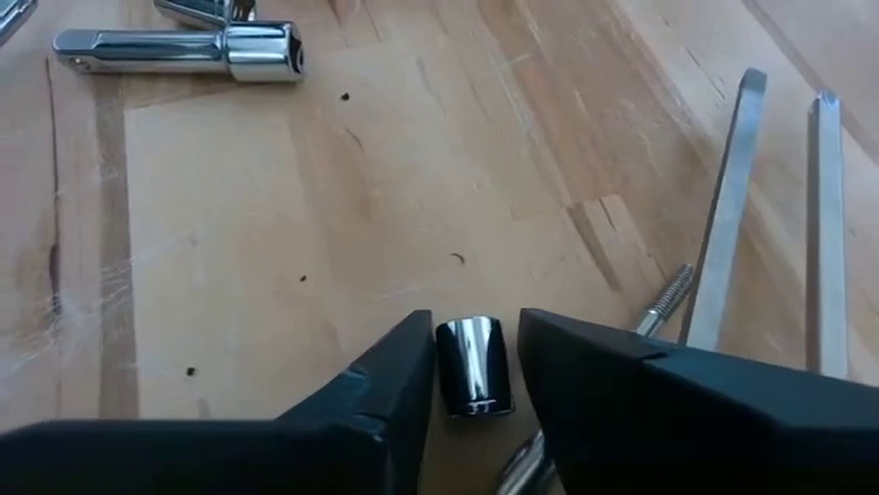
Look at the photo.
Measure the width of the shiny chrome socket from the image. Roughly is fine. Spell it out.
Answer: Fifteen millimetres.
